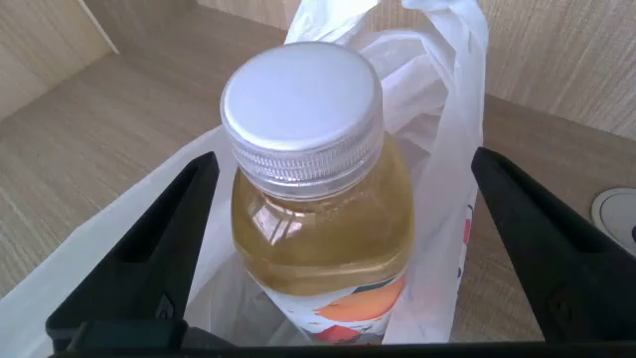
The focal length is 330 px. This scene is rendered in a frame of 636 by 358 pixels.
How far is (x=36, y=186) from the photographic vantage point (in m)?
0.307

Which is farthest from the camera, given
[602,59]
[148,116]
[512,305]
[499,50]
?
[148,116]

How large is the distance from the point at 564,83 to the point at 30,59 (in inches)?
21.76

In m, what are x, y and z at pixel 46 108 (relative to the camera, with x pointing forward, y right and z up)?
(0.381, -0.322, 0.080)

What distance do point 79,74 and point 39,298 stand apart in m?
0.368

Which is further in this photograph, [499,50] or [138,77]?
[138,77]

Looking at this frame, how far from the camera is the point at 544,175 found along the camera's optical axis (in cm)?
25.3

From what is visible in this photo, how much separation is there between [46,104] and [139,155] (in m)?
0.177

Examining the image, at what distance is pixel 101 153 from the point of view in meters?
0.324

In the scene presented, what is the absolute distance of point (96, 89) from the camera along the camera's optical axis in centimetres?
39.3

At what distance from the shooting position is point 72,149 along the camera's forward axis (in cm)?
33.4

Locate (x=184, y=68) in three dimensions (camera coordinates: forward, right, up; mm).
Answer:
(399, -164, 133)

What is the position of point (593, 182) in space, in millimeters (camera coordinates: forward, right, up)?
(244, 209, -5)

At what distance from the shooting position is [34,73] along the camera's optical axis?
0.384 metres

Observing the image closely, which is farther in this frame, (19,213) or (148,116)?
(148,116)

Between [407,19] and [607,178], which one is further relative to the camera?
[407,19]

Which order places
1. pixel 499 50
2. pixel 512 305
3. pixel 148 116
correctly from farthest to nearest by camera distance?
pixel 148 116, pixel 499 50, pixel 512 305

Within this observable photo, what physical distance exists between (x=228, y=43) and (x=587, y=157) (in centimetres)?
40.3

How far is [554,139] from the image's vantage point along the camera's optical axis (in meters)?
0.272

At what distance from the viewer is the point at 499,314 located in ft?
0.651

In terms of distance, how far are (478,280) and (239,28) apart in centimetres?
41.0

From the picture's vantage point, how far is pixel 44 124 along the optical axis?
364 mm
